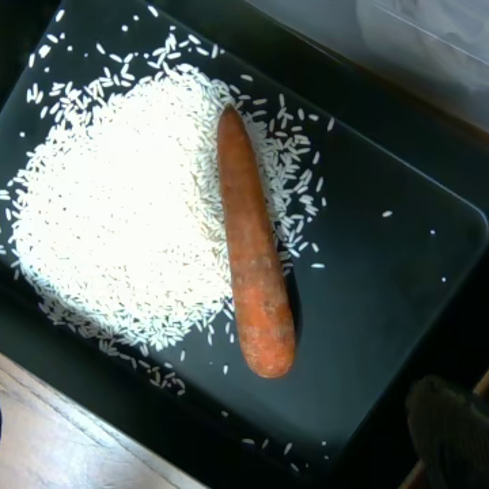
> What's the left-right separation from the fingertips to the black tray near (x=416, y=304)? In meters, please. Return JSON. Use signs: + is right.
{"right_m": 0.110}
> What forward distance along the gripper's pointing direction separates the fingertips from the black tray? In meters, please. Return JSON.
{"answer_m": 0.115}
